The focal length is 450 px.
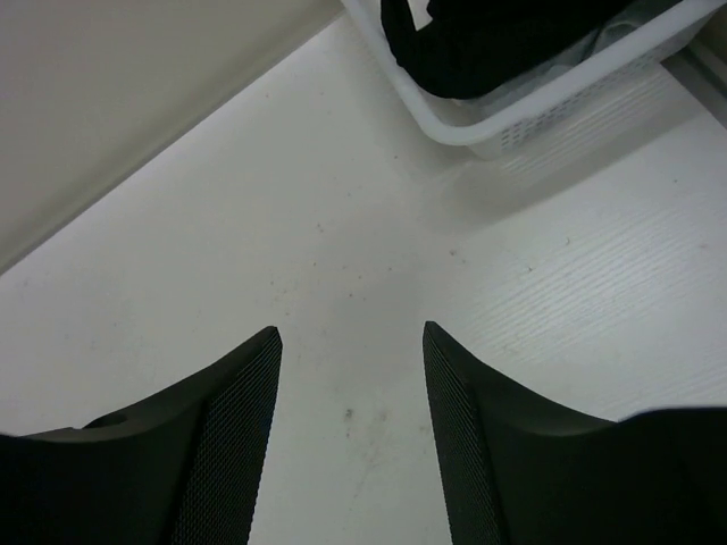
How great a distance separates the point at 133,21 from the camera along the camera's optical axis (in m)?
0.485

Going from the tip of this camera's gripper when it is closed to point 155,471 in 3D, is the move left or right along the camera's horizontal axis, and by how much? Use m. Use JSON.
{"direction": "left", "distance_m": 0.025}

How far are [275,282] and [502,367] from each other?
24.2 centimetres

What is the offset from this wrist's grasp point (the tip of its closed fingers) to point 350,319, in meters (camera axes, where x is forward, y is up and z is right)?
(0.274, -0.021, -0.009)

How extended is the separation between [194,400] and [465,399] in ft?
0.172

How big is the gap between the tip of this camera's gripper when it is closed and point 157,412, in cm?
7.7

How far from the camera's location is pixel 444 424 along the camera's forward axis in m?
0.109

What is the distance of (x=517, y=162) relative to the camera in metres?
0.398

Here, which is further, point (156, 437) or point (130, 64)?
point (130, 64)

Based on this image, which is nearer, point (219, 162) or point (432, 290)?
point (432, 290)

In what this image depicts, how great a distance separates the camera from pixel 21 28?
1.489 ft

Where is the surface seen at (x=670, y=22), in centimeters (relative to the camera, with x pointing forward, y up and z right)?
(27.8, 16.0, 19.2)

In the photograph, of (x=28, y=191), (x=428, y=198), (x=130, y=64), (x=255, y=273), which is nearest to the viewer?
(x=428, y=198)

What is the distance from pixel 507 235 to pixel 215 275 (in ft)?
1.039

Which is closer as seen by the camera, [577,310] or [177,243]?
[577,310]

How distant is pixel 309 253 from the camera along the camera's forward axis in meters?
0.461

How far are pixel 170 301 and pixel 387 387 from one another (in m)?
0.287

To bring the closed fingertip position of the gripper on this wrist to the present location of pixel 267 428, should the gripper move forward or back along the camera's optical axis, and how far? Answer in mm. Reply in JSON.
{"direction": "back", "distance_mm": 23}

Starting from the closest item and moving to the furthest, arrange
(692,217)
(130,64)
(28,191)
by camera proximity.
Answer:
(692,217), (130,64), (28,191)

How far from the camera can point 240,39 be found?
1.803ft

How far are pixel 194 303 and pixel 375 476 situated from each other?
277mm

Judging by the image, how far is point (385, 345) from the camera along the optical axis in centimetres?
40.2

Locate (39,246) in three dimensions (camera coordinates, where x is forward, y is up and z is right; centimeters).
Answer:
(66.0, 4.4, -48.8)

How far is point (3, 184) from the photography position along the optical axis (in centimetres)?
60.1

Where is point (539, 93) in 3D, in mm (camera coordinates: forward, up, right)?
(294, 121, 115)

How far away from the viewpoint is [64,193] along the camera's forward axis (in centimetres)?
64.6

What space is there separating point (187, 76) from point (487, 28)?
1.289ft
